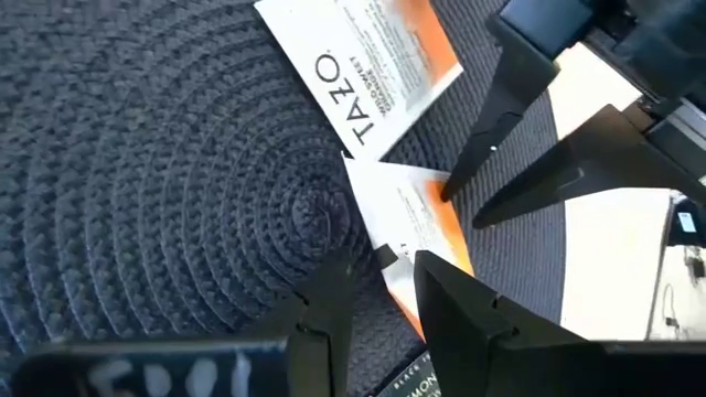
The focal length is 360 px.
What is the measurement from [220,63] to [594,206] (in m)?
0.288

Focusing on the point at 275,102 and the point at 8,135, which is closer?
the point at 8,135

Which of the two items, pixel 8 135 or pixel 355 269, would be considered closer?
pixel 8 135

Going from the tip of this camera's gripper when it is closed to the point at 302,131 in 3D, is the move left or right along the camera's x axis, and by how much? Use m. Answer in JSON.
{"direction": "left", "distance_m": 0.028}

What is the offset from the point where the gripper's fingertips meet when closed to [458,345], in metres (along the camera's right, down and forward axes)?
(0.011, 0.011, -0.035)

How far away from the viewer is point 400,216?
14.5cm

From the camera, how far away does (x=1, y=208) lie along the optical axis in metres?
0.076

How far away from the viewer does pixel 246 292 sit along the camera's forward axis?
0.108 metres

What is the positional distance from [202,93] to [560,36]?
0.358 ft

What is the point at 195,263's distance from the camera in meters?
0.099

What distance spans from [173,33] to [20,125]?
0.140 feet

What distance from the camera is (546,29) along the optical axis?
0.109 meters

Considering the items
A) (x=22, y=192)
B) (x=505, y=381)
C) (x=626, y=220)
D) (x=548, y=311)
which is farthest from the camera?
(x=626, y=220)

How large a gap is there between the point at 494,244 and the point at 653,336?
1.008ft

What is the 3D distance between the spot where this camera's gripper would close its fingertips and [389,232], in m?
0.032

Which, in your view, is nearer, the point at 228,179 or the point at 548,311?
the point at 228,179

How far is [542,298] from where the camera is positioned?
8.67 inches

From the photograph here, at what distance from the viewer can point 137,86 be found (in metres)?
0.092

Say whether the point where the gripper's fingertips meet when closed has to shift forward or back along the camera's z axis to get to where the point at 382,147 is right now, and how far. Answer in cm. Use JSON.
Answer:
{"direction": "forward", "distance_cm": 3.2}

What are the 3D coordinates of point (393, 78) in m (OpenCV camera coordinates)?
(0.015, -0.051, 0.147)

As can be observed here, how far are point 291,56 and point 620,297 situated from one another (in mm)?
340

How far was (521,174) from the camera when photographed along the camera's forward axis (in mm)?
150

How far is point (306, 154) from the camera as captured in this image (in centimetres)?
12.2

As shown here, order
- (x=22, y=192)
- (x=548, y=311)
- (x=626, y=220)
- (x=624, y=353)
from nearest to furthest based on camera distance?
(x=624, y=353) < (x=22, y=192) < (x=548, y=311) < (x=626, y=220)

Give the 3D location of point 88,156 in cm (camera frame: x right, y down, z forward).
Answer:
(-6.5, -1.1, 8.5)

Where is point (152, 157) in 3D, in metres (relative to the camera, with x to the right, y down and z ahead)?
(-0.054, -0.012, 0.094)
